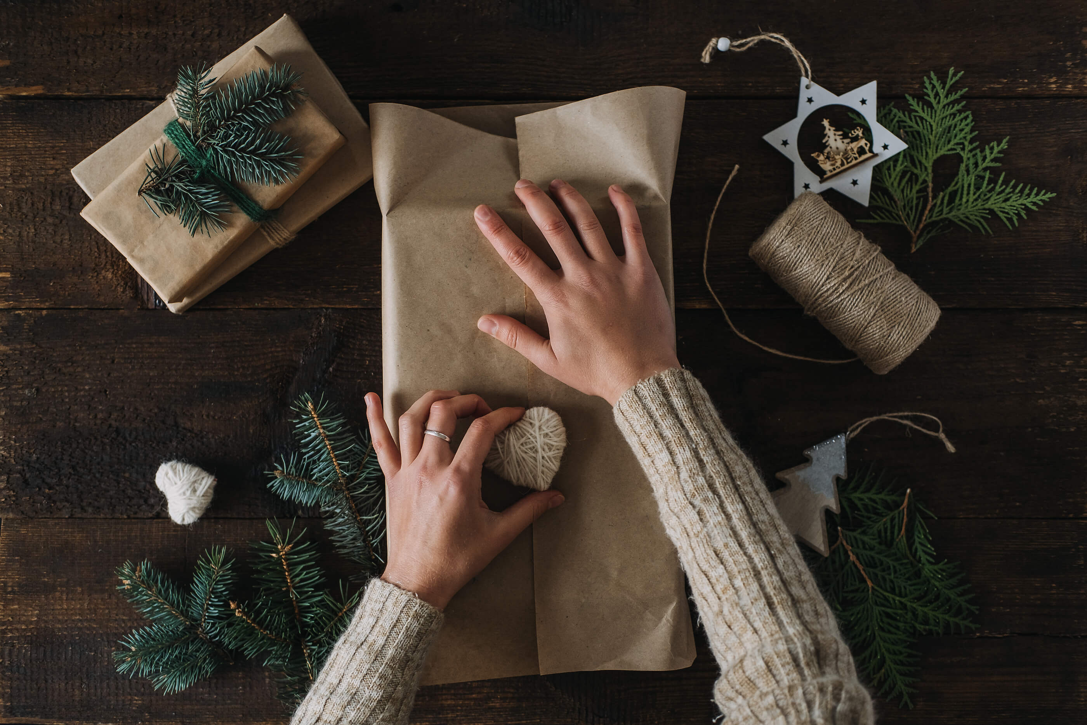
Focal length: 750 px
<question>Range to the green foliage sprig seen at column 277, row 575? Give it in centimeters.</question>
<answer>56.1</answer>
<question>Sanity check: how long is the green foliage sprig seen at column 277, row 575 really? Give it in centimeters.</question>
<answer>23.5</answer>
